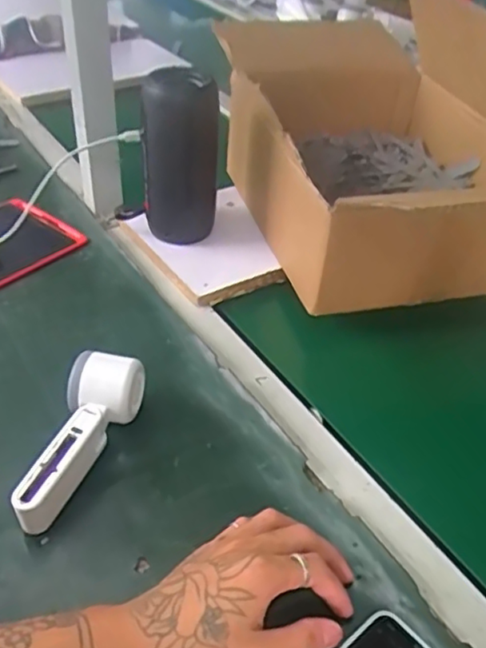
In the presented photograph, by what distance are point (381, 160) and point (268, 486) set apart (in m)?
0.51

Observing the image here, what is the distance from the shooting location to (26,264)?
75.4cm

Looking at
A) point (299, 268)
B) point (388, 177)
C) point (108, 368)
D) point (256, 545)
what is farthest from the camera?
point (388, 177)

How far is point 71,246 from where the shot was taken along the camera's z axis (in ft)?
2.50

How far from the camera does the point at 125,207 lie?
77.7cm

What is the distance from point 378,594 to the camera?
448mm

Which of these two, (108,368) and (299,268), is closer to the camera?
(108,368)

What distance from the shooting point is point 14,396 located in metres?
0.60

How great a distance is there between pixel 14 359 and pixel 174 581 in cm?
32.8

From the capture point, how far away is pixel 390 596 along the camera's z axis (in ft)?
1.47

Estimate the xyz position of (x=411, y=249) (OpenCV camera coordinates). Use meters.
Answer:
(0.166, -0.073, 0.627)

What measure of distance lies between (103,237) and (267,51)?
32.5 cm

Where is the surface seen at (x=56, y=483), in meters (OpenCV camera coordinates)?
(-0.141, 0.121, 0.474)

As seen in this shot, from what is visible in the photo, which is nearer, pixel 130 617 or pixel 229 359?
pixel 130 617

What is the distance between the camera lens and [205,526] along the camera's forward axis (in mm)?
485

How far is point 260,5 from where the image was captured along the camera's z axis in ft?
5.81

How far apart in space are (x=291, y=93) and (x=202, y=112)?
211 millimetres

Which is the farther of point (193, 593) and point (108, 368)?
point (108, 368)

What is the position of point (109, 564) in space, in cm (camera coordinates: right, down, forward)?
(-9.9, 17.8, 46.2)

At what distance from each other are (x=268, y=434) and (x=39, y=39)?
104.3 centimetres

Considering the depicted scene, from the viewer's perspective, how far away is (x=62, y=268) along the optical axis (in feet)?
2.40

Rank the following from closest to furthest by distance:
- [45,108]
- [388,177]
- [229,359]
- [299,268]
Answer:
[229,359], [299,268], [388,177], [45,108]

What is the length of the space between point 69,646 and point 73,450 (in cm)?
16.0
